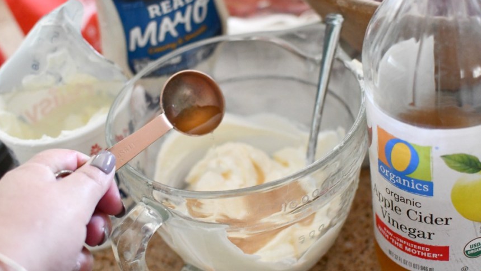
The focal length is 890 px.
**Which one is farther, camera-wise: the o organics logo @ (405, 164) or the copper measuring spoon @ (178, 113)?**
That's the copper measuring spoon.

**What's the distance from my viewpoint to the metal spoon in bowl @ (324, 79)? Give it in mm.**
It's 643 millimetres away.

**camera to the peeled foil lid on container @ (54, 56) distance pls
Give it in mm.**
693 millimetres or so.

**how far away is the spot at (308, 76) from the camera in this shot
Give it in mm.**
Looks like 717 millimetres.

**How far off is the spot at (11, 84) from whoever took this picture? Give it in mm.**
Roughly 688 millimetres from the viewpoint.

